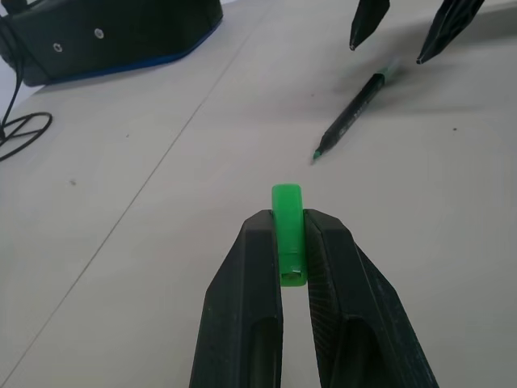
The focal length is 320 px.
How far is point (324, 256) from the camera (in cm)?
7.1
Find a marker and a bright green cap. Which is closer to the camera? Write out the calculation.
Marker: at (374, 85), depth ≈ 24.3 cm
Bright green cap: at (287, 206), depth ≈ 9.6 cm
Comparison: 9.6 < 24.3
Closer to the camera: bright green cap
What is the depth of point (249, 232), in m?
0.079
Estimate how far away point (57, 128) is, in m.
0.397
